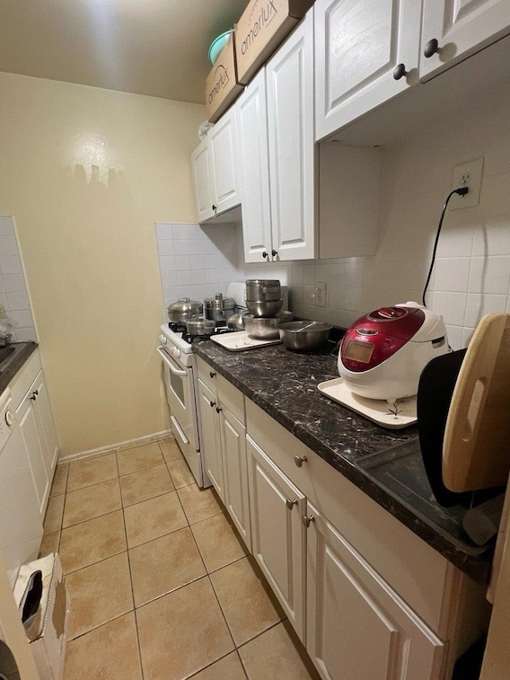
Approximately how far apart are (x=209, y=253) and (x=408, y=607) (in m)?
2.29

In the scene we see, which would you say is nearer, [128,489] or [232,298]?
[128,489]

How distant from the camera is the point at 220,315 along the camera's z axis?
2.19m

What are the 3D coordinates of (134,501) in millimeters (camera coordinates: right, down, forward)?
(-726, 970, 1812)

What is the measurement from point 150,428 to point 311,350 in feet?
5.51

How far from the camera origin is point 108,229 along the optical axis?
2.08 metres

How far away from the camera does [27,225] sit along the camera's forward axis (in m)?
1.88

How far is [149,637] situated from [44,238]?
84.7 inches

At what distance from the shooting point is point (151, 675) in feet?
3.36

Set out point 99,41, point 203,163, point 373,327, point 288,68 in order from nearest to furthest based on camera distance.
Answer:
1. point 373,327
2. point 288,68
3. point 99,41
4. point 203,163

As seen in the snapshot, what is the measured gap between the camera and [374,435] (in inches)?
29.7

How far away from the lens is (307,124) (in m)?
1.13

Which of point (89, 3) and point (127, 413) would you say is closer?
point (89, 3)

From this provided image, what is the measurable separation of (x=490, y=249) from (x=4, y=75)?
255 centimetres

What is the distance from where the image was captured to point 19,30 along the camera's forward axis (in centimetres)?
145

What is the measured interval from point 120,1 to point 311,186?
120 cm

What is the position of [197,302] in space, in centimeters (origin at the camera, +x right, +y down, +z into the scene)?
(-43, -27, 225)

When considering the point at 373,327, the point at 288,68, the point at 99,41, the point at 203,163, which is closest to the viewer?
the point at 373,327

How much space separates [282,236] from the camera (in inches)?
54.6

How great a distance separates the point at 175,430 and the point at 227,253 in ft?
4.70

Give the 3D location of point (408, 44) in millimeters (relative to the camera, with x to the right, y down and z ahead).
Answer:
(368, -712, 769)

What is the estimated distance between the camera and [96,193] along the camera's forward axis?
202 cm
